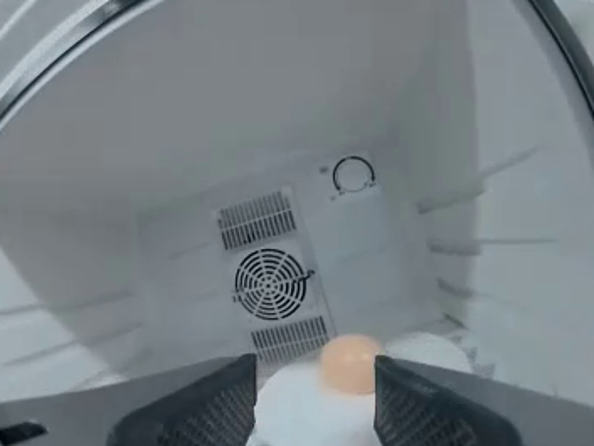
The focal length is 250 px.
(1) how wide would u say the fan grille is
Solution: 0.083 meters
